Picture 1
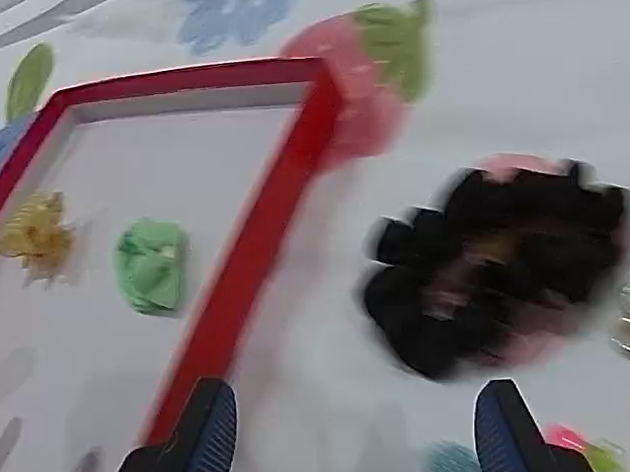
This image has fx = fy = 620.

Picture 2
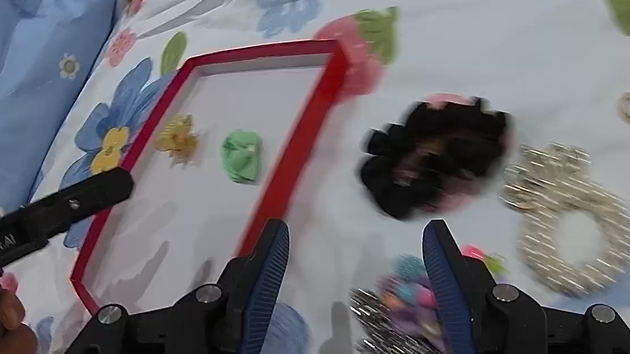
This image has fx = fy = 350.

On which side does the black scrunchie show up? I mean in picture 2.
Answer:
Right
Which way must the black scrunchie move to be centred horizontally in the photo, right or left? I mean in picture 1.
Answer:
Left
